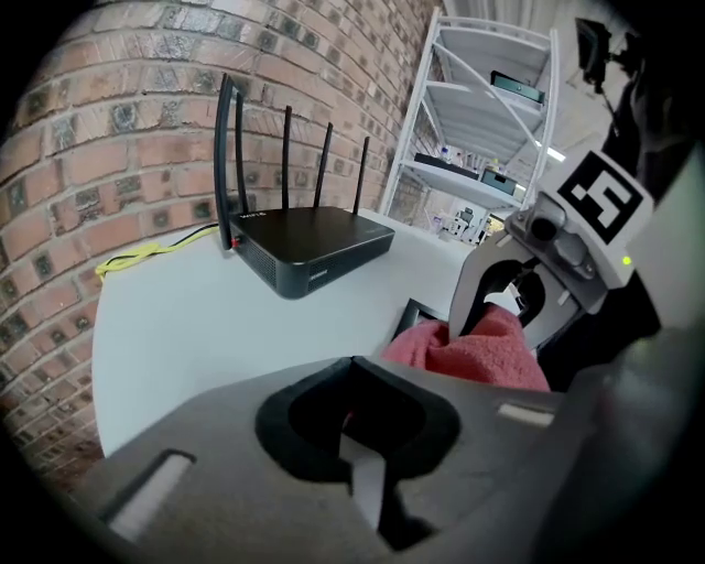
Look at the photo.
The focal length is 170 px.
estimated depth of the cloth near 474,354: 0.077 meters
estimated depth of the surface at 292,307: 0.158 meters
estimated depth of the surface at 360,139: 0.491 meters
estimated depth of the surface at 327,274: 0.188 meters
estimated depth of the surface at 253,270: 0.186 meters
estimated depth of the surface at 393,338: 0.144 meters
